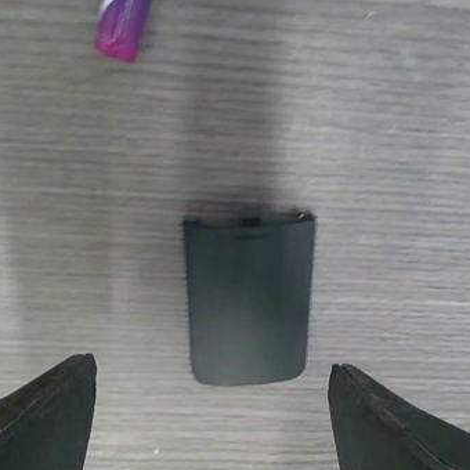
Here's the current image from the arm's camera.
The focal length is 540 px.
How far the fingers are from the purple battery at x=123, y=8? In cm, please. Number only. 9.2
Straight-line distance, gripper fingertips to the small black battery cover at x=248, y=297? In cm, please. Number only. 2.9
